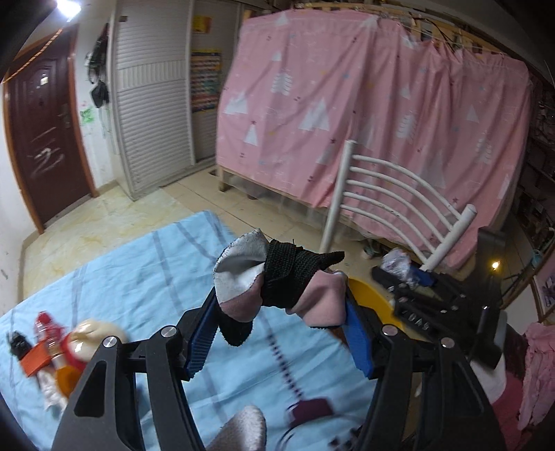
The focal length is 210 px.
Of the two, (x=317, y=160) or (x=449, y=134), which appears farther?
(x=317, y=160)

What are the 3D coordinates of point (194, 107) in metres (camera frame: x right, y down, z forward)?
(-0.834, -1.279, 1.706)

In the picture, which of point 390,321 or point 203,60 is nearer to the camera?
point 390,321

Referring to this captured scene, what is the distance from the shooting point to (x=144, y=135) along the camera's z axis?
1.425 m

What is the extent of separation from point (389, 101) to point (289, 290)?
3.957ft

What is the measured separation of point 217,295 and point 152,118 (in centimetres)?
198.1

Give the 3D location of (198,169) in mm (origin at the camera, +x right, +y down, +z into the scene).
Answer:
(-865, -722, 2117)

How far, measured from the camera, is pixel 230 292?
96 mm

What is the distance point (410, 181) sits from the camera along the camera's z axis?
975 mm

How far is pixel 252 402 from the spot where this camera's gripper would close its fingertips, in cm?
12.3

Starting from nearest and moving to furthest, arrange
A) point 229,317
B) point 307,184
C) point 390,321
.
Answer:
point 229,317, point 390,321, point 307,184

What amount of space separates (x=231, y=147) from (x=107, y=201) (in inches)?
56.31

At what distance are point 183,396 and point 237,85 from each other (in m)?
1.674

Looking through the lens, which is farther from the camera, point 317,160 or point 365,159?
point 317,160

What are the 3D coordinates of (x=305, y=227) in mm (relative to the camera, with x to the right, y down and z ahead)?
(197, -69, 1554)

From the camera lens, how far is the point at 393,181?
451 millimetres

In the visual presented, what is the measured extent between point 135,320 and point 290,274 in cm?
21.5

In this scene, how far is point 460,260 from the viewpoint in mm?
822

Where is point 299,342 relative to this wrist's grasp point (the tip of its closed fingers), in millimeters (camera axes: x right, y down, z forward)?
(22, 77, 75)

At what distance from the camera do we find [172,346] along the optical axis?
0.218 feet

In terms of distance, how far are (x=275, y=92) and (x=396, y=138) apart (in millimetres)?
795

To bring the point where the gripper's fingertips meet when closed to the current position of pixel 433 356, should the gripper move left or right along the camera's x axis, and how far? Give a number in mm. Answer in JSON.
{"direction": "right", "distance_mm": 61}

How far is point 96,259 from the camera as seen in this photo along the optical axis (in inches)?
9.67

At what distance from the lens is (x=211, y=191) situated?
181.6 cm

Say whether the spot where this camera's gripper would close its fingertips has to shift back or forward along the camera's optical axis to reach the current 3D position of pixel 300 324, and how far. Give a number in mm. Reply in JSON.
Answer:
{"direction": "forward", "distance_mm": 92}

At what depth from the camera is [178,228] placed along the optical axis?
0.319 meters

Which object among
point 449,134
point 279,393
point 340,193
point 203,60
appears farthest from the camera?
point 203,60
